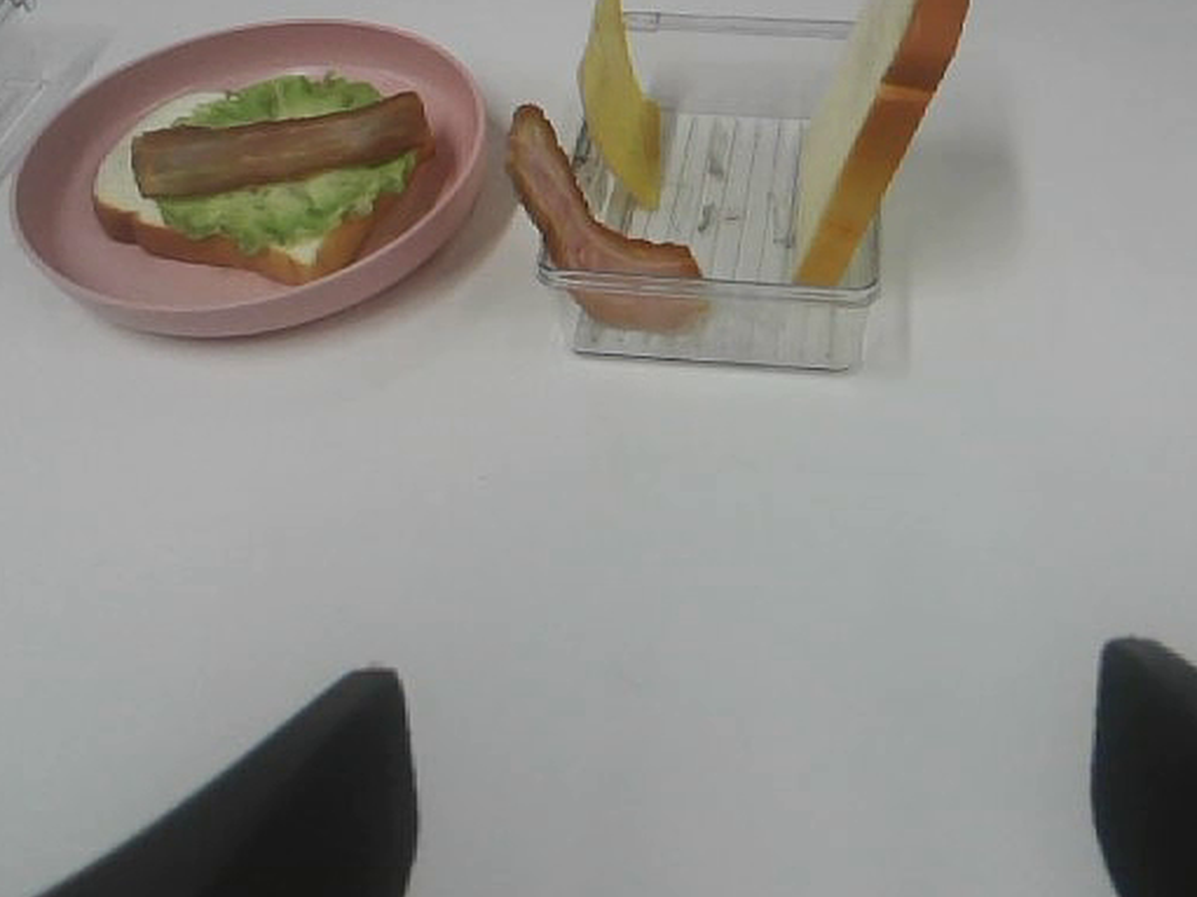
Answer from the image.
Which object, the bread at column 905, row 38 or the bacon strip at column 186, row 158, has more distance to the camera?
=> The bacon strip
Give your best guess for how wide the sandwich at column 270, row 179 is. Measure in mm.
=> 122 millimeters
Could you estimate how far the sandwich at column 270, row 179 is from the camera (mm)?
=> 517 millimeters
